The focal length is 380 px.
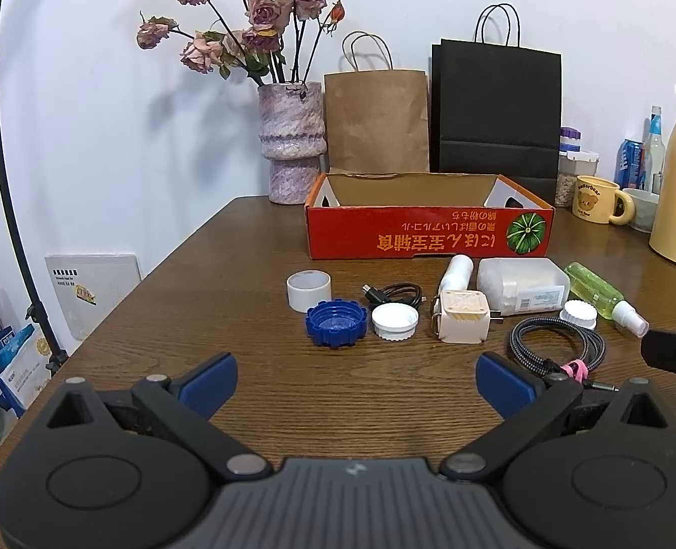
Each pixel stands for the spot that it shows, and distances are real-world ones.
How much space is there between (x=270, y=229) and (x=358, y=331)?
0.332 m

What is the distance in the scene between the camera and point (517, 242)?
45.3cm

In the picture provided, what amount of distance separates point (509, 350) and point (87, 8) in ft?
3.865

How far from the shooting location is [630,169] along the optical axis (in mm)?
669

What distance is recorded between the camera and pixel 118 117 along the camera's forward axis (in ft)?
2.541

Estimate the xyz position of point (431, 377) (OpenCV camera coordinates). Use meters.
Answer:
(0.071, 0.080, 0.275)

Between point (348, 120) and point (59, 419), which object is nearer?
point (59, 419)

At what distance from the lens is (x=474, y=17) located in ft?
2.033

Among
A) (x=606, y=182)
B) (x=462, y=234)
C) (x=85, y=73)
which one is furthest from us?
(x=85, y=73)

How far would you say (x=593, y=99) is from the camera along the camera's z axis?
0.659 metres

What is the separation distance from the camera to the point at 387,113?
678mm

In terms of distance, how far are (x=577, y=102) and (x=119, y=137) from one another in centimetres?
112.5

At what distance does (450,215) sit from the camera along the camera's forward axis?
1.449ft

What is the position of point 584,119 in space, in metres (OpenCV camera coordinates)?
(0.576, -0.362, 0.685)

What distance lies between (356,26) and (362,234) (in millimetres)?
505

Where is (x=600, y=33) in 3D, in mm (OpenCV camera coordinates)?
(612, -566, 579)

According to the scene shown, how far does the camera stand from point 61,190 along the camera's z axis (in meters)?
0.872

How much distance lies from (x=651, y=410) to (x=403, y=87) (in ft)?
2.353

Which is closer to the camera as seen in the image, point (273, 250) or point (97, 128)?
point (273, 250)

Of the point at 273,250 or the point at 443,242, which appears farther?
the point at 273,250

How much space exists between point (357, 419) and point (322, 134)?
58.5 centimetres

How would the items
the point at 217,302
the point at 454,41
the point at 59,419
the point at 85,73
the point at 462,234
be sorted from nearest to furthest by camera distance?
the point at 59,419
the point at 217,302
the point at 462,234
the point at 454,41
the point at 85,73

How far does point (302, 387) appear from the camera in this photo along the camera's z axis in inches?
10.81
